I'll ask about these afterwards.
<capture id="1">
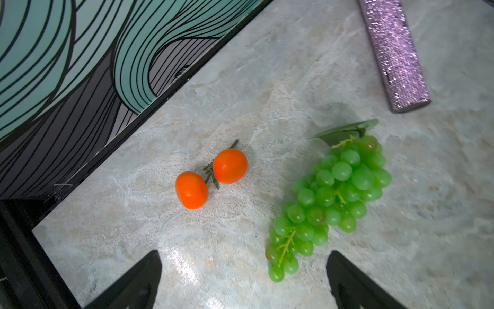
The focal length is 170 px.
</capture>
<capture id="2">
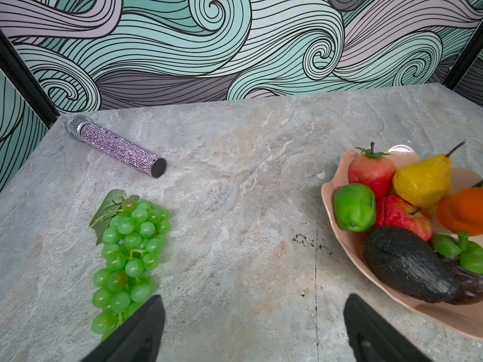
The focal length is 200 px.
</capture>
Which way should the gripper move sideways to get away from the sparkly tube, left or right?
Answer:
right
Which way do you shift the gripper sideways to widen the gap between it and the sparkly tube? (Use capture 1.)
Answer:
left
